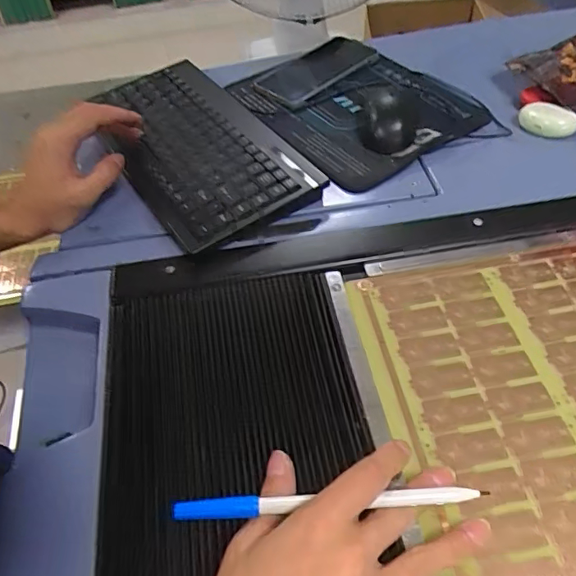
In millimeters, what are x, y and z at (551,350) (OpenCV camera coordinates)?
(194, 46, 369)

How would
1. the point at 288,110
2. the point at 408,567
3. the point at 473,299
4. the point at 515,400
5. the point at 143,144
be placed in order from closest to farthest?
1. the point at 408,567
2. the point at 515,400
3. the point at 473,299
4. the point at 143,144
5. the point at 288,110

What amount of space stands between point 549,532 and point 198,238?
0.328 m

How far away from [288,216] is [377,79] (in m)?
0.264

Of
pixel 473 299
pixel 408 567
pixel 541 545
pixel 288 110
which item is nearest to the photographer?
pixel 408 567

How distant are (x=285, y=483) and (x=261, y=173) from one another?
284mm

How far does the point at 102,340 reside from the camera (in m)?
0.399

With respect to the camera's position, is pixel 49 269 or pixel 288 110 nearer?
pixel 49 269

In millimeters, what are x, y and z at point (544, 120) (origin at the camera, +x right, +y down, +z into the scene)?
(294, -193, 576)

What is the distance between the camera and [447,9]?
120.6cm

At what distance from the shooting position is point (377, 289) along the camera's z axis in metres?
0.416

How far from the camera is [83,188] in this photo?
1.481 feet

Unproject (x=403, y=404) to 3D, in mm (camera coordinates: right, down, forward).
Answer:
(81, 82, 351)

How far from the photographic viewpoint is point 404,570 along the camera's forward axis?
25.9 cm

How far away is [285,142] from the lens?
0.509m

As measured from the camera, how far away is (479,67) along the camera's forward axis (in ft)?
2.369

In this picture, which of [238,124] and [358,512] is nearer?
[358,512]

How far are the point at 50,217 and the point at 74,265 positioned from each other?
55 millimetres

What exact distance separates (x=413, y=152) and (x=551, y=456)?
12.65 inches

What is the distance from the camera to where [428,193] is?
0.486m

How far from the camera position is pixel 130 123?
1.528 ft

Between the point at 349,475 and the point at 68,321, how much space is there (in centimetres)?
27.1

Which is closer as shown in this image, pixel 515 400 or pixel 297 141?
pixel 515 400
